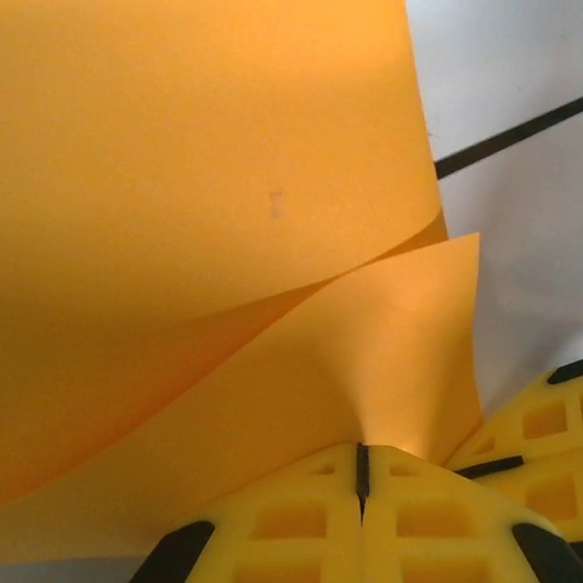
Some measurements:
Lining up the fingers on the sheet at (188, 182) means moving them 3 centimeters to the left and 6 centimeters up.
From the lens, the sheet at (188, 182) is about 7 centimeters away.
